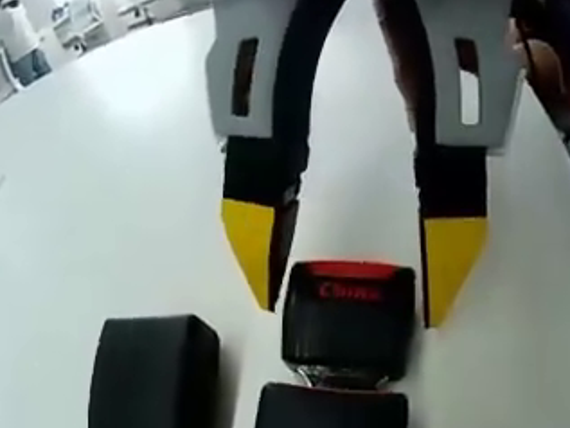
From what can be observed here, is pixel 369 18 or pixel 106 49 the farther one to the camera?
pixel 106 49

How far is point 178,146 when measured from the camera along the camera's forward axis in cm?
28.1

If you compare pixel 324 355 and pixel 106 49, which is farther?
pixel 106 49

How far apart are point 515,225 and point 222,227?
159 mm

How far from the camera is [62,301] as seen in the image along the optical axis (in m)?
0.204

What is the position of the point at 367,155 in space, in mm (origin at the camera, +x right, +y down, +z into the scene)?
(49, -37, 230)

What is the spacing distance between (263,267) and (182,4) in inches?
147.95

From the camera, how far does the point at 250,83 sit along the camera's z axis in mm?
135

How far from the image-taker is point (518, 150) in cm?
21.5

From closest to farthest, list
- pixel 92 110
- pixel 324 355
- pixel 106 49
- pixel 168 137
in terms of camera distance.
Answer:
1. pixel 324 355
2. pixel 168 137
3. pixel 92 110
4. pixel 106 49

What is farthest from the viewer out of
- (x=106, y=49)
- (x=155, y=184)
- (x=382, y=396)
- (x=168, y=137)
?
(x=106, y=49)

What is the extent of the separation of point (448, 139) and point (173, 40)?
1.686 feet

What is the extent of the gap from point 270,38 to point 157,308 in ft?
0.447

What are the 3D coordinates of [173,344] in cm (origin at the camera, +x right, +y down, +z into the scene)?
(-4.3, 4.7, 13.3)

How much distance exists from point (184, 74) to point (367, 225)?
11.57 inches

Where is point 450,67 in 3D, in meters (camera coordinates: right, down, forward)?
(0.049, -0.048, 0.105)

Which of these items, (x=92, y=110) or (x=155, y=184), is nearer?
(x=155, y=184)

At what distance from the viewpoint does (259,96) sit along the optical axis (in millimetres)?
130

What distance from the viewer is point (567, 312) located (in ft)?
0.450

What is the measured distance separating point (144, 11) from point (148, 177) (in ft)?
12.163

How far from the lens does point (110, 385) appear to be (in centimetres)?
12.8

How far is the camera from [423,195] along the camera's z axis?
0.120 m

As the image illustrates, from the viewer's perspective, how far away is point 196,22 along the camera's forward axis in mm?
565
